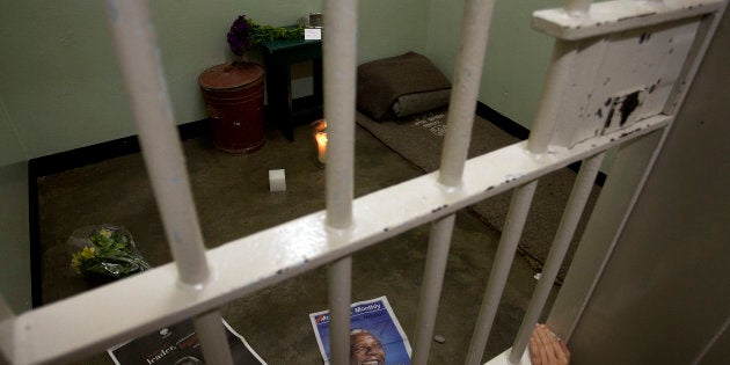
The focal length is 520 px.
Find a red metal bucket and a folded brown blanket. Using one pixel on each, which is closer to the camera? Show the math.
Red metal bucket: pixel (235, 106), depth ~ 236.6 cm
Folded brown blanket: pixel (395, 82), depth ~ 274.7 cm
Compare the depths: 236.6 < 274.7
Closer: red metal bucket
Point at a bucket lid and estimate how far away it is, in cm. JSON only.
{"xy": [230, 75], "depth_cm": 240.1}
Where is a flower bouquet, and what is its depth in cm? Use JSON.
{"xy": [104, 253], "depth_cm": 180.2}
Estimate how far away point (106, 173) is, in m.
2.35
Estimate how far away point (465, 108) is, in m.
0.79
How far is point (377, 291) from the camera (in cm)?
188.2
